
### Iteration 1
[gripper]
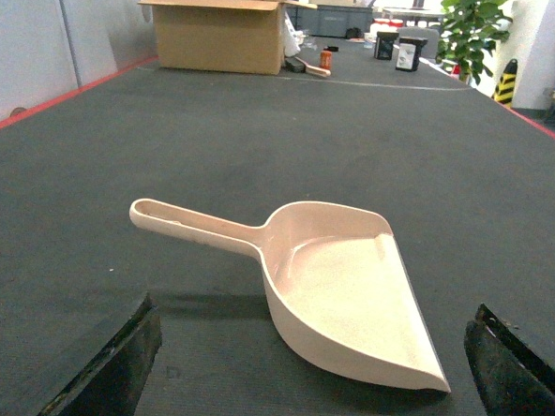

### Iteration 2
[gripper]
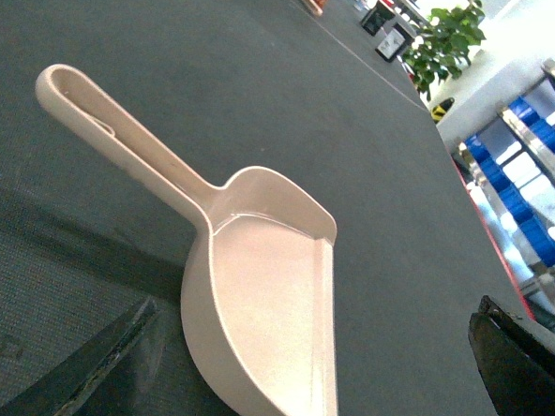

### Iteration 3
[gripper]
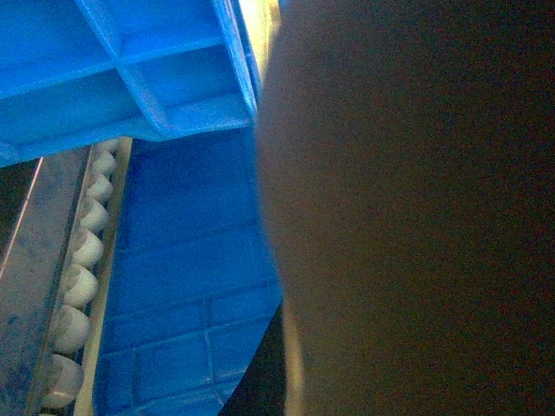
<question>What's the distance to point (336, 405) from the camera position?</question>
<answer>5.3 cm</answer>
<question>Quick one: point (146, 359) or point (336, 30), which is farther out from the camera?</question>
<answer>point (146, 359)</answer>
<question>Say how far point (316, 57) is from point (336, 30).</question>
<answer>0.5 cm</answer>
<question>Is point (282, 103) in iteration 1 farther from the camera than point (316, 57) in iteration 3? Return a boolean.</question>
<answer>true</answer>
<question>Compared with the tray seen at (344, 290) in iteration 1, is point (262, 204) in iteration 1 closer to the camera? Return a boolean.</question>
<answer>false</answer>
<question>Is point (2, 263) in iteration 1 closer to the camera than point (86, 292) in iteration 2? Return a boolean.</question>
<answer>false</answer>
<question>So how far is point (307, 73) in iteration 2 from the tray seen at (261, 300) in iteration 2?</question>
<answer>64.9 cm</answer>
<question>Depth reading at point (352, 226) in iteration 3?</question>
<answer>5.0 cm</answer>
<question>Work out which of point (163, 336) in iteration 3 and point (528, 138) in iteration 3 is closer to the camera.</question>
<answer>point (528, 138) in iteration 3</answer>
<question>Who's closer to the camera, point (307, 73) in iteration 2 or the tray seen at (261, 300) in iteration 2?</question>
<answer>the tray seen at (261, 300) in iteration 2</answer>
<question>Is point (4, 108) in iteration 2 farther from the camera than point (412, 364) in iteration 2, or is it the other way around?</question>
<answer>point (412, 364) in iteration 2</answer>
